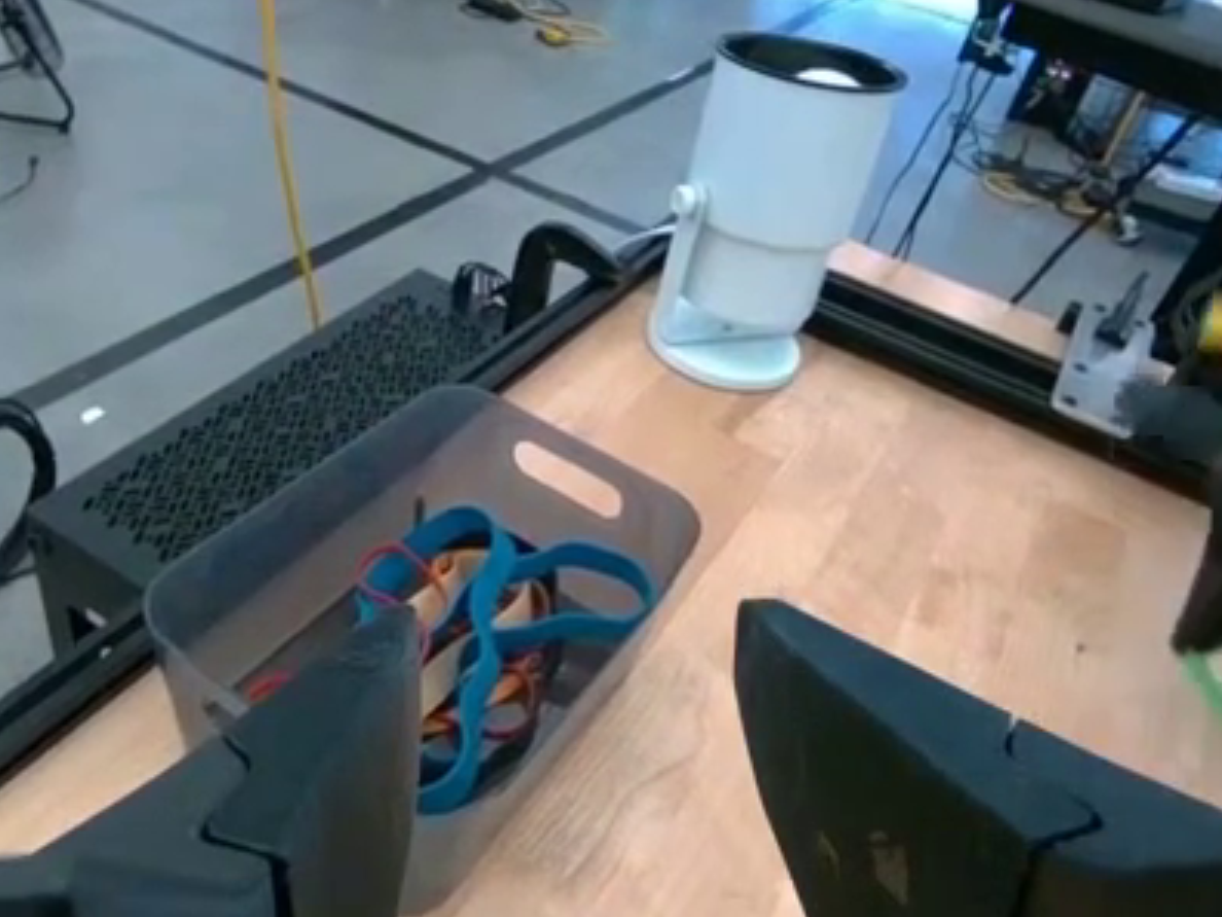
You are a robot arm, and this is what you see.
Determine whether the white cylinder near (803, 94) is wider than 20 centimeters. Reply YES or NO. NO
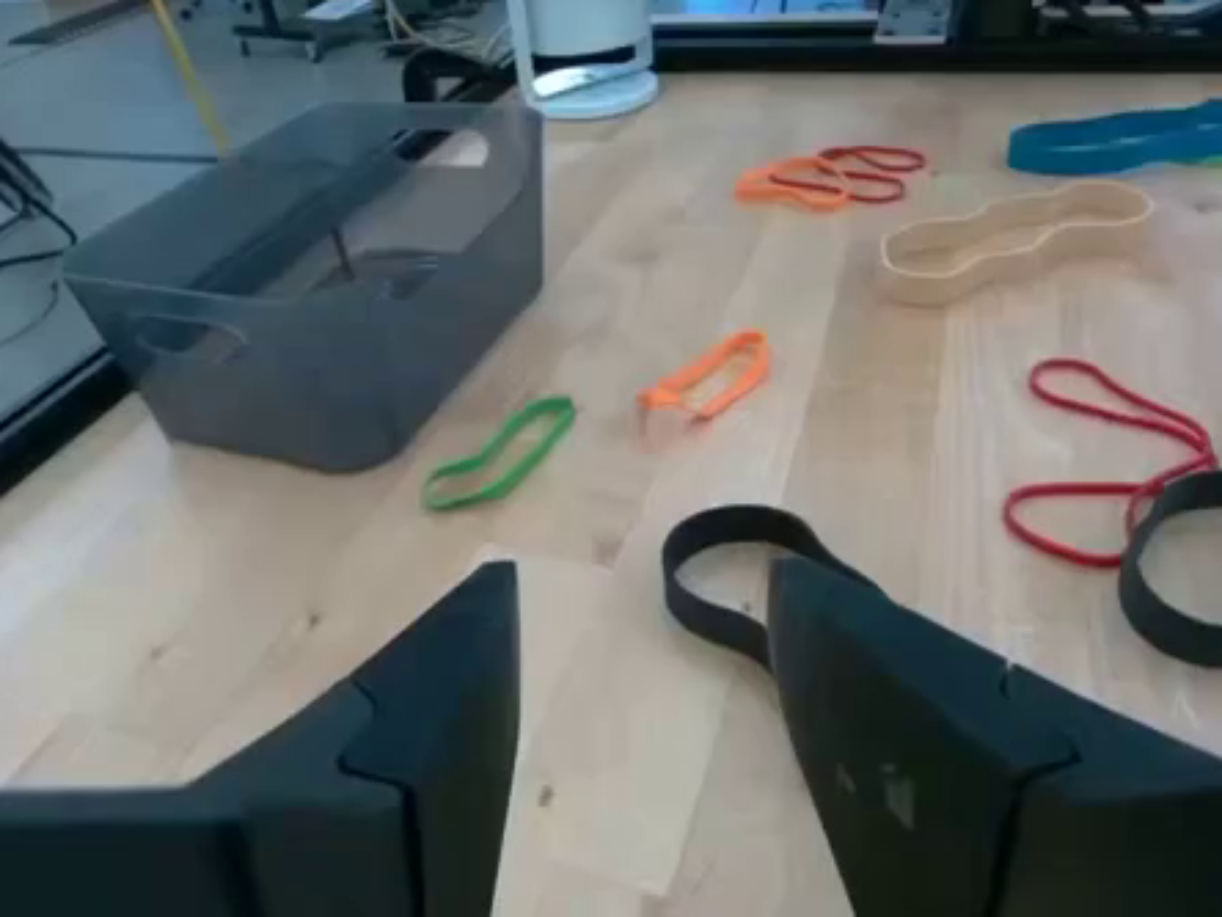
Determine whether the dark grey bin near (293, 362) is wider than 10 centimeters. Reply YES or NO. YES
